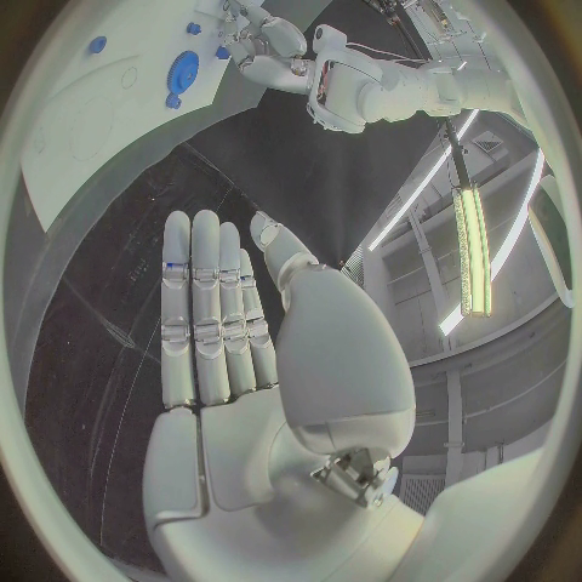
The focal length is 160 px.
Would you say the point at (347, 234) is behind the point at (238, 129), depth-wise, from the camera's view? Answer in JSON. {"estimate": true}
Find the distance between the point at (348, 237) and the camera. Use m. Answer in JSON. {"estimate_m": 1.26}
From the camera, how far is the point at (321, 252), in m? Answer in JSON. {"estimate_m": 1.30}
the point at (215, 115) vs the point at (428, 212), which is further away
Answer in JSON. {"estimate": "point at (428, 212)"}
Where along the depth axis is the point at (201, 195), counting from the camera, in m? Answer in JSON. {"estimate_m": 0.79}
